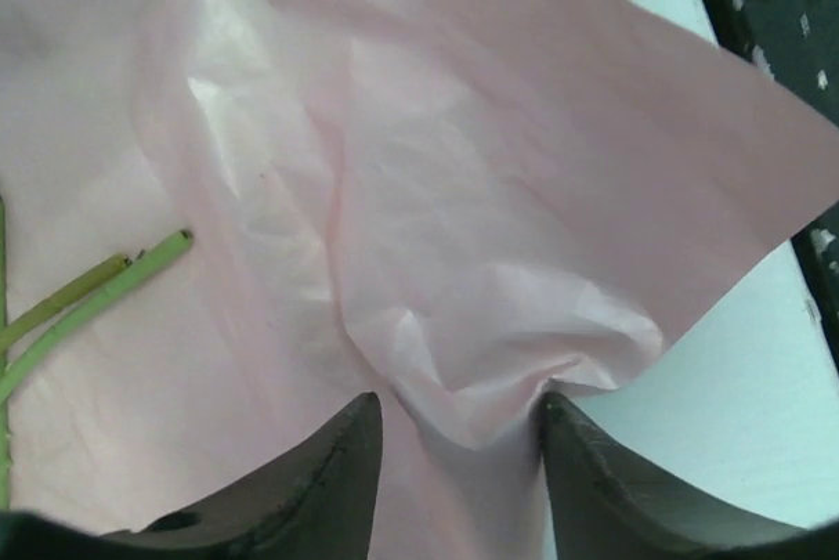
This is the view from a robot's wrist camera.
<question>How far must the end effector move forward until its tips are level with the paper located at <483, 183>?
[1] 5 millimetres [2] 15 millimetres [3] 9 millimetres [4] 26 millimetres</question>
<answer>4</answer>
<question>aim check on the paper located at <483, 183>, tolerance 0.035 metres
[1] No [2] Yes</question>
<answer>1</answer>
